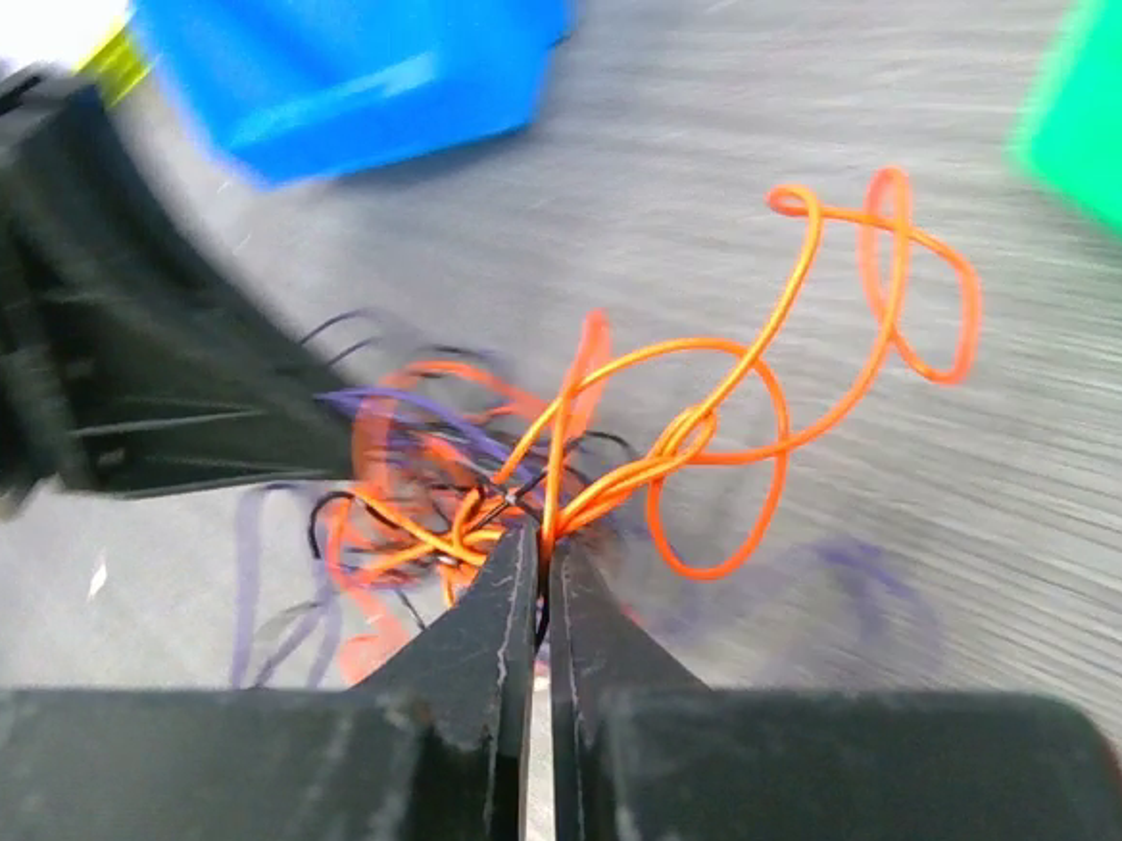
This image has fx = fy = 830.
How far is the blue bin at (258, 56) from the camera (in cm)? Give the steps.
Real size ≈ 15.8 cm
Opposite edges: (173, 92), (538, 92)
Size in the image = 538 - 173 = 365 px
Distance from the camera = focal length * real size / size in the image = 830 * 15.8 / 365 = 35.9 cm
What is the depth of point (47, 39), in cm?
63.5
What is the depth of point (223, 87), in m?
0.37
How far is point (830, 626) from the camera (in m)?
0.22
